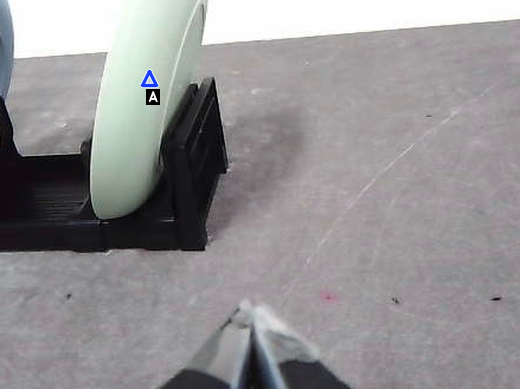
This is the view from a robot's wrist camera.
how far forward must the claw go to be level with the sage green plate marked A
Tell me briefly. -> Approx. 16.3 centimeters.
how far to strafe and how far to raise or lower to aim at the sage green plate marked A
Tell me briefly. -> 5.2 centimeters to the left and 4.0 centimeters up, then it's aligned.
